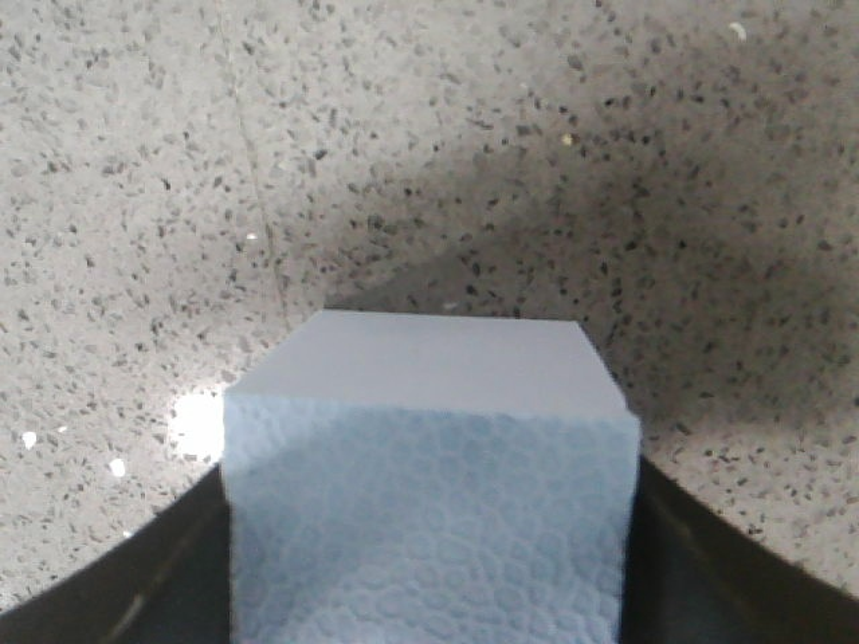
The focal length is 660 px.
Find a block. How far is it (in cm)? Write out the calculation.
Location: (431, 470)
Edge pixels: (224, 477), (635, 477)
Apparent size = 635 - 224 = 411 px
True size: about 5.8 cm
Depth = focal length * true size / apparent size = 660 * 5.8 / 411 = 9.3 cm
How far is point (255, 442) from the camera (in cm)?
9.6
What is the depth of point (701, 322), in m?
0.149
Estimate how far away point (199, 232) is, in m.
0.154
